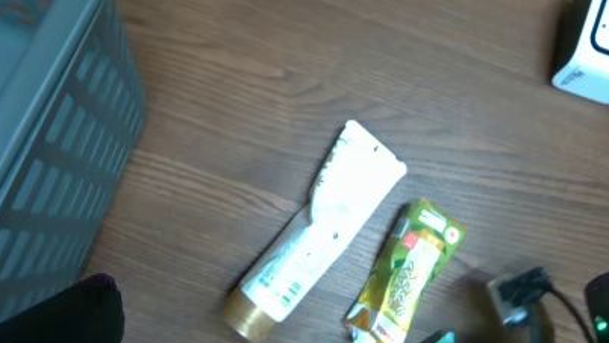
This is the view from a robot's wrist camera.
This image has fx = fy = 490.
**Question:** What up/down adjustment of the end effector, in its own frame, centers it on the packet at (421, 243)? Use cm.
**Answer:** down: 21.3

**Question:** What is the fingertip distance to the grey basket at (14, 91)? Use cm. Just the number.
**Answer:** 17.5

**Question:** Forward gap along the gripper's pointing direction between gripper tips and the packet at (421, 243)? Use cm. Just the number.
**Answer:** 28.0

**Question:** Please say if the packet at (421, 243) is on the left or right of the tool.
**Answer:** right

